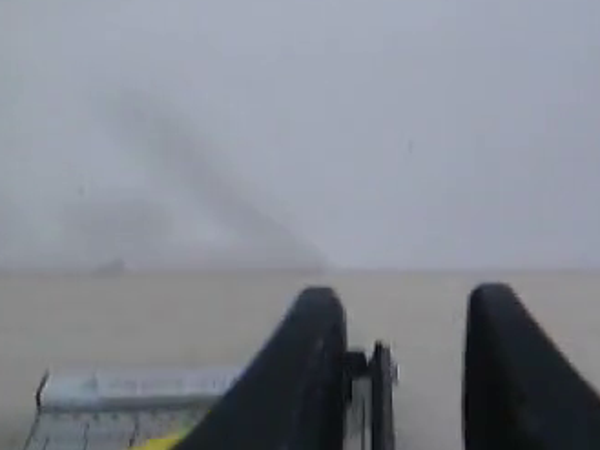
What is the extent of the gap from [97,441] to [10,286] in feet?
0.71

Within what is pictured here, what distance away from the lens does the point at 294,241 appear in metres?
0.64

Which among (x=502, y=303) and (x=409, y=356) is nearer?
(x=502, y=303)

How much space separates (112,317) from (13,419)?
0.09 meters

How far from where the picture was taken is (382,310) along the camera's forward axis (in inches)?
24.33

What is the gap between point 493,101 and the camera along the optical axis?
56.0 cm

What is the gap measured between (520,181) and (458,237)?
0.204 ft

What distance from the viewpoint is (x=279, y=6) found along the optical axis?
53.9cm

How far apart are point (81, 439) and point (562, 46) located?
1.142ft

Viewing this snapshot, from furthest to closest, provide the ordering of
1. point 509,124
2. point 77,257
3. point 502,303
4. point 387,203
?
point 77,257 → point 387,203 → point 509,124 → point 502,303

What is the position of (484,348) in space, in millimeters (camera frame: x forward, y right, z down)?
(105, 21, 14)

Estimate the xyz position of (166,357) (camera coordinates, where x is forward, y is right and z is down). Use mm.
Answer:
(598, -82, 82)

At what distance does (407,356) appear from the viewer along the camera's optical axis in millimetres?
580

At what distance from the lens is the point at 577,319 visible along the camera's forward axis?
1.945ft

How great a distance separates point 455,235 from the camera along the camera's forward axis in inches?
24.56

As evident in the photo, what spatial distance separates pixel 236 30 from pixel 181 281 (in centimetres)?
19.8

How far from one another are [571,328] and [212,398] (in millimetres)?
237

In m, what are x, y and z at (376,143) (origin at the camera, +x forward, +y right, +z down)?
(0.587, 0.050, -0.053)

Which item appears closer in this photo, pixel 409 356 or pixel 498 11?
pixel 498 11

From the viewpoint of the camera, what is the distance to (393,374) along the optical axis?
0.52m

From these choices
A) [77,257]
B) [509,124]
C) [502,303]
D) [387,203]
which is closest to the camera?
[502,303]

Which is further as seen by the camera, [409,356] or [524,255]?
[524,255]

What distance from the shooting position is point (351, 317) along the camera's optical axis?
61.4 centimetres
